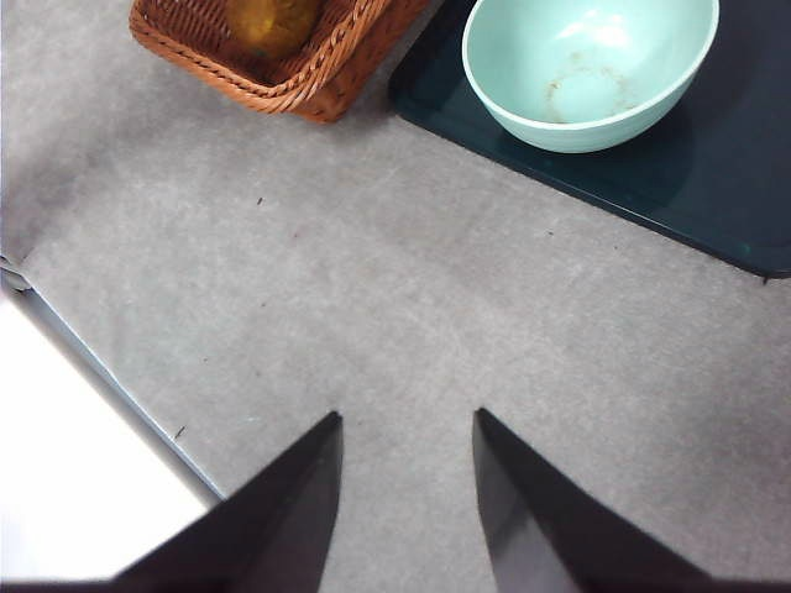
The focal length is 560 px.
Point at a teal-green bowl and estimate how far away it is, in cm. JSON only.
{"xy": [575, 74], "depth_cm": 32.7}
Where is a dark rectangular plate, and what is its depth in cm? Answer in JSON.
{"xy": [705, 179], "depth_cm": 28.7}
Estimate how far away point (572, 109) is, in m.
0.32
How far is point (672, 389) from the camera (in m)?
0.26
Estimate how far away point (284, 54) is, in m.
0.40
